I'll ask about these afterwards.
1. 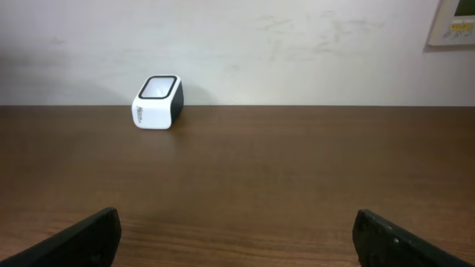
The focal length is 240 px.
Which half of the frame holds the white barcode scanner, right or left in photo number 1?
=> left
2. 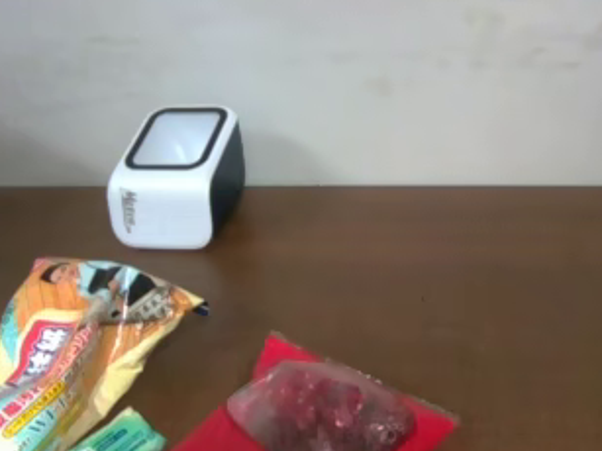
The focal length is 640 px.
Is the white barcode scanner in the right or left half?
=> left
